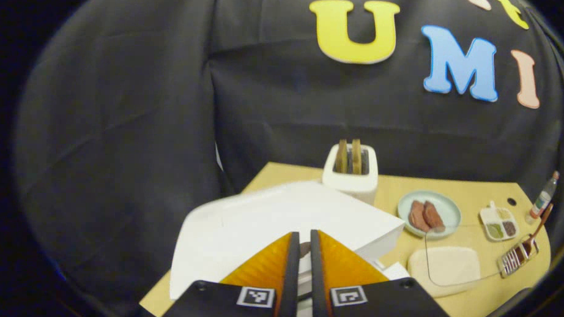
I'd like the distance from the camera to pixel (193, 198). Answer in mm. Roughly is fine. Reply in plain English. The z-distance from the camera to pixel (193, 198) is 882 millimetres.
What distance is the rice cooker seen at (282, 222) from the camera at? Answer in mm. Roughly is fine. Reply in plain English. The camera is separated from the rice cooker seen at (282, 222) by 207 millimetres.
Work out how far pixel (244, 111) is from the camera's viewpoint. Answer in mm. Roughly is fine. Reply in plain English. Seen from the camera, pixel (244, 111) lies at a depth of 862 millimetres.
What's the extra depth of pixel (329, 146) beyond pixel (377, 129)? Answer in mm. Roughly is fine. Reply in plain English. Along the viewing axis, pixel (329, 146) lies beyond pixel (377, 129) by 106 millimetres.
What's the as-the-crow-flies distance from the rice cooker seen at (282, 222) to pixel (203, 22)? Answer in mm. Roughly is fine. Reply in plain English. The straight-line distance between the rice cooker seen at (282, 222) and pixel (203, 22) is 1029 millimetres.
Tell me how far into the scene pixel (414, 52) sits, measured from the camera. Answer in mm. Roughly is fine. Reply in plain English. Pixel (414, 52) sits 497 millimetres from the camera.
